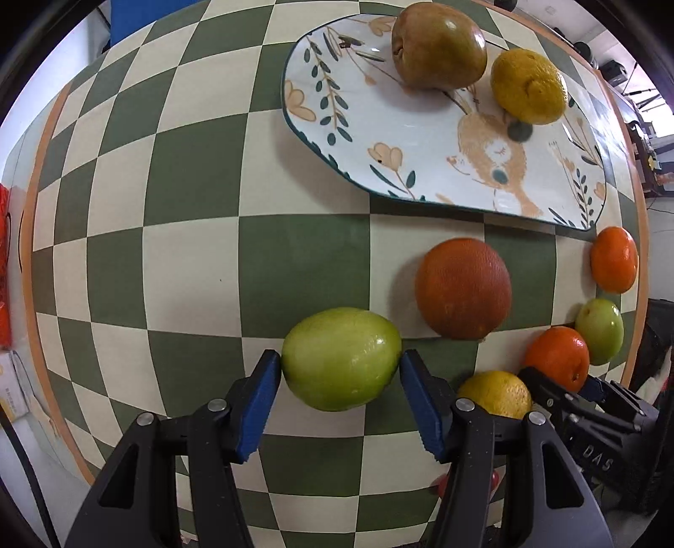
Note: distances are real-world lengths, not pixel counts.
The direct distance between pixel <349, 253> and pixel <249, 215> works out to 65 mm.
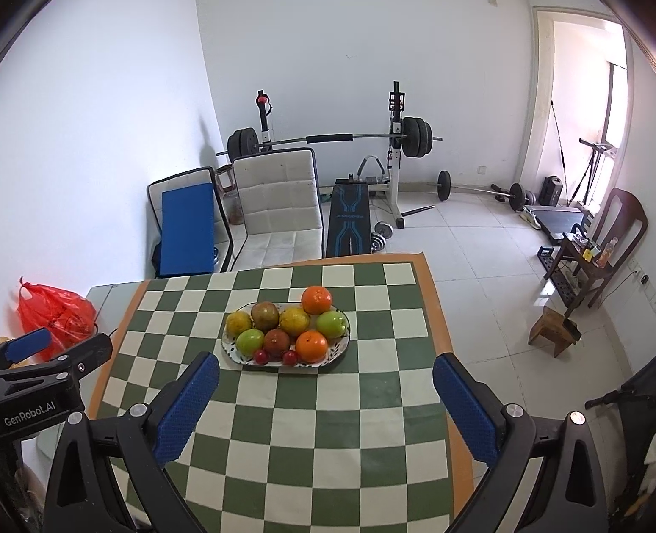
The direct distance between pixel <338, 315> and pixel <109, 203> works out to 1122 mm.
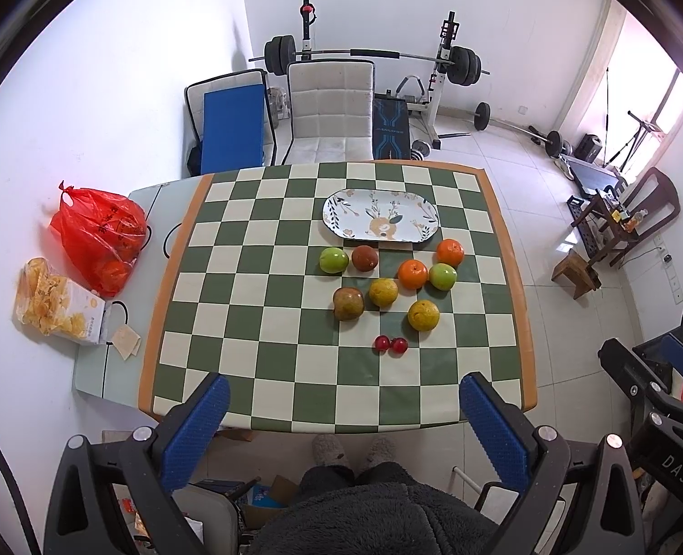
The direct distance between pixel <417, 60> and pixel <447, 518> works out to 2610 mm.
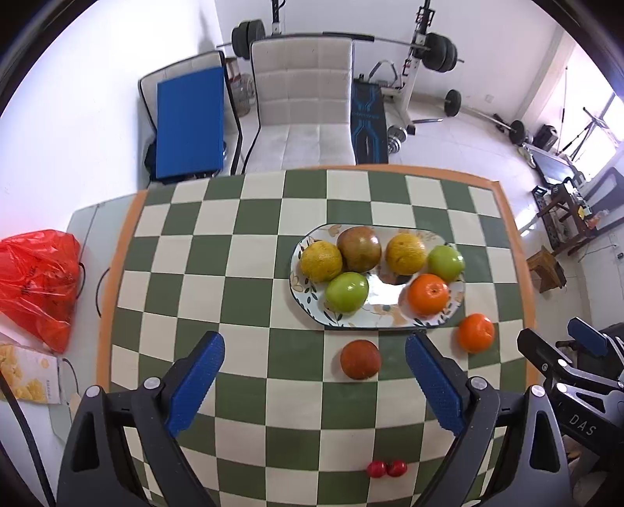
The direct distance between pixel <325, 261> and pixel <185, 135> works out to 823 mm.
